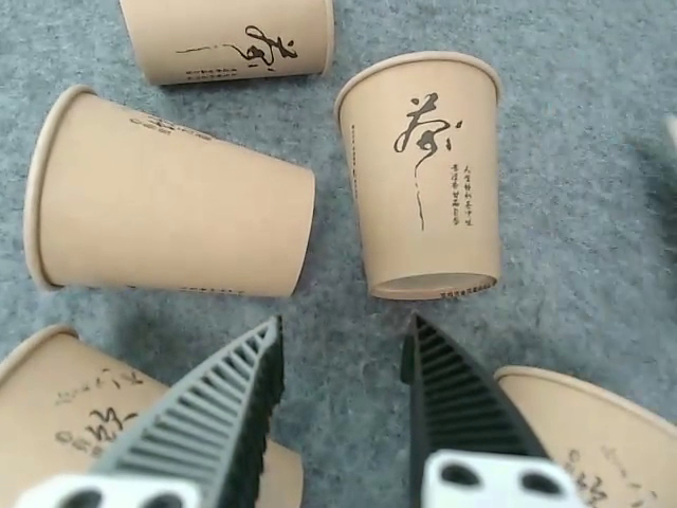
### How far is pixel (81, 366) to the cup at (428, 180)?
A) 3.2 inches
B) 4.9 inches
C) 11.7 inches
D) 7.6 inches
B

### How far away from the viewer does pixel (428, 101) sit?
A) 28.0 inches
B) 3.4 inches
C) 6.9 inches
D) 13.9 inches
C

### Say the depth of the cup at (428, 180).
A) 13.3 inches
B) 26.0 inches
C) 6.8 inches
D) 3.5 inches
C

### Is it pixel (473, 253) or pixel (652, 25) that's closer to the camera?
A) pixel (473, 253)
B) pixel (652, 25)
A

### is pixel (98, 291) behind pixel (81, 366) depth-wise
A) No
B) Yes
B

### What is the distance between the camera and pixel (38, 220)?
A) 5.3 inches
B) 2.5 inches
A

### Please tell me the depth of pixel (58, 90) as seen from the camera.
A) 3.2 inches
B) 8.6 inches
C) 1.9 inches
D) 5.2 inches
B

